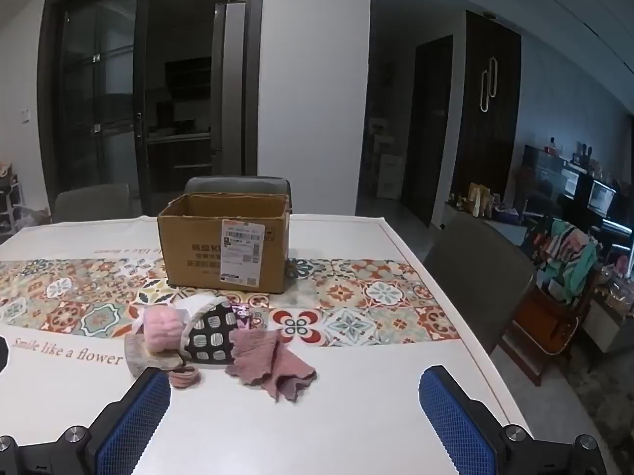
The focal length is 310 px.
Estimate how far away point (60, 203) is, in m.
0.888
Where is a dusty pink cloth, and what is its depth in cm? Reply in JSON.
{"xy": [265, 361], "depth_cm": 38.2}
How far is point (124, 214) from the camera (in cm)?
92.9
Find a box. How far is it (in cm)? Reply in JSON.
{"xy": [252, 252], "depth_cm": 51.9}
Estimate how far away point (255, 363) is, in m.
0.379
